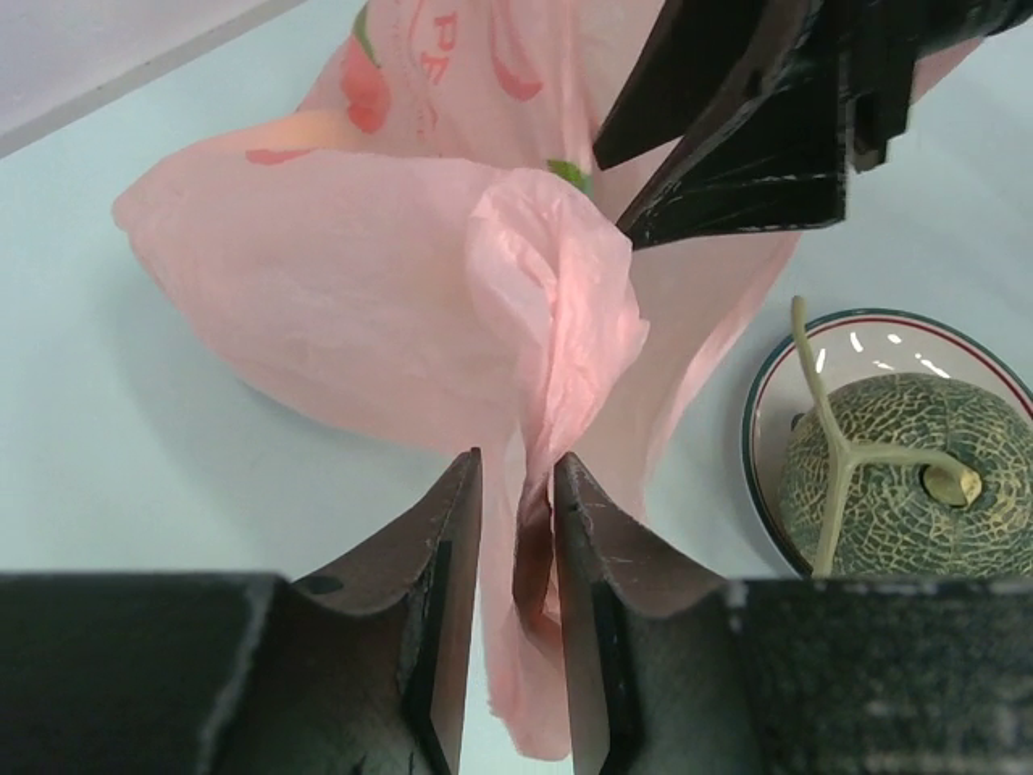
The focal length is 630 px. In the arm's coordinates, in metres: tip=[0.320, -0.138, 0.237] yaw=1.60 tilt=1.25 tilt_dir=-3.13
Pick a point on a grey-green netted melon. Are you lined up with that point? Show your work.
Grey-green netted melon: at (898, 532)
Where the gripper would land, going straight down: (514, 467)
Gap right in the image ≈ 0.163 m
Gap up in the image ≈ 0.002 m
Image right, in the arm's axes = (cos(yaw), sin(yaw)) = (cos(1.60), sin(1.60)) = (-0.029, 1.000)
Image up, in the arm's axes = (-sin(yaw), cos(yaw)) = (-1.000, -0.029)
Move = gap right × image right + gap up × image up = 0.163 × (-0.029, 1.000) + 0.002 × (-1.000, -0.029) = (-0.007, 0.163) m
Goal = tip + move = (0.320, -0.138) + (-0.007, 0.163) = (0.313, 0.025) m
Length of the move = √((-0.007)² + 0.163²) = 0.163 m
Lined up (within 0.02 m)? 0.163 ≥ 0.02, so no
